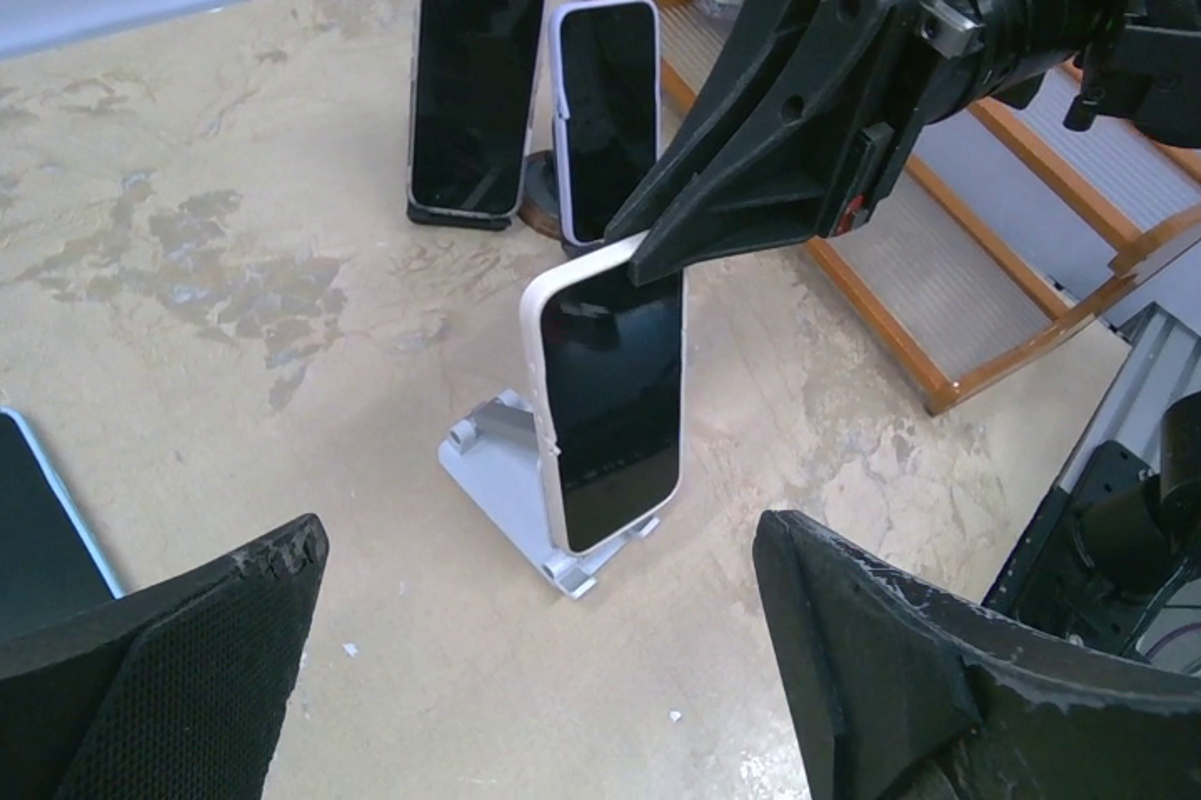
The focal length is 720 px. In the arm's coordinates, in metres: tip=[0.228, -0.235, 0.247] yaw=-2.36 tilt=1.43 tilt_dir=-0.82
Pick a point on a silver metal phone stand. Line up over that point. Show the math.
Silver metal phone stand: at (489, 454)
Going straight down, the gripper lands at: (466, 734)
Error right in the picture ≈ -0.002 m
Error up in the picture ≈ 0.146 m
Picture right, in the arm's axes = (cos(yaw), sin(yaw)) = (cos(-2.36), sin(-2.36)) = (-0.710, -0.704)
Picture up, in the arm's axes = (-sin(yaw), cos(yaw)) = (0.704, -0.710)
Move = error right * picture right + error up * picture up = -0.002 * (-0.710, -0.704) + 0.146 * (0.704, -0.710) = (0.104, -0.102) m
Target = tip + move = (0.228, -0.235) + (0.104, -0.102) = (0.332, -0.337) m
Length of the move = sqrt(0.104^2 + (-0.102)^2) = 0.146 m
Lined up before moving (within 0.02 m)? 0.146 >= 0.02, so no
